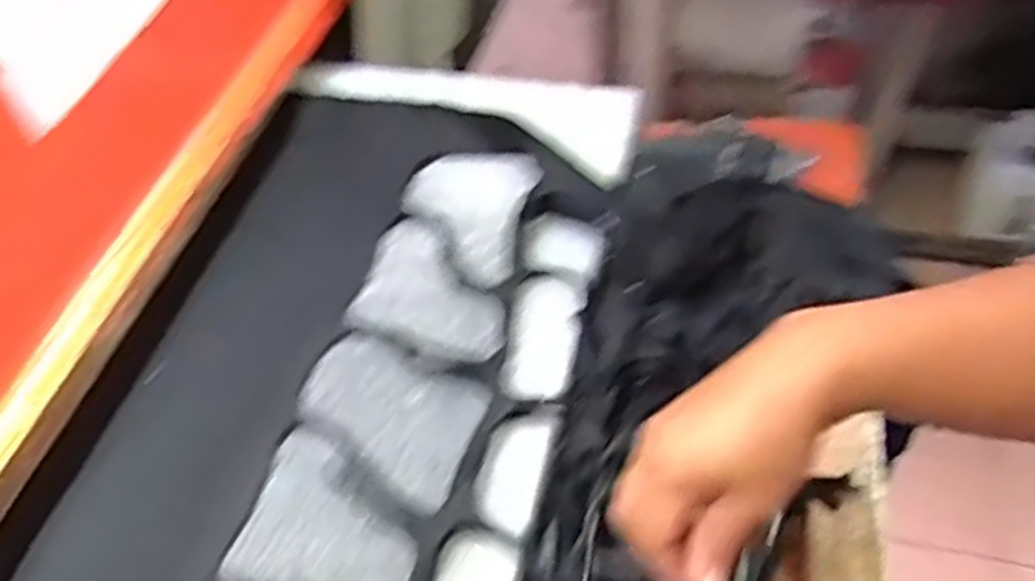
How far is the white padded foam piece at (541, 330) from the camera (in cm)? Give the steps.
Endpoints: (551, 276), (531, 400)
True size ≈ 8.9 cm
Size in pixels = √((551 − 531)² + (400 − 276)²) = 126 px
Focal length ≈ 900 px
Depth = focal length × true size ÷ size in pixels = 900 × 8.9 ÷ 126 = 63.6 cm
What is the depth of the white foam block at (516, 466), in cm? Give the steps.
Endpoints: (539, 410), (504, 532)
True size ≈ 7.9 cm
Size in pixels = √((539 − 504)² + (532 − 410)²) = 127 px
Depth = focal length × true size ÷ size in pixels = 900 × 7.9 ÷ 127 = 56.0 cm
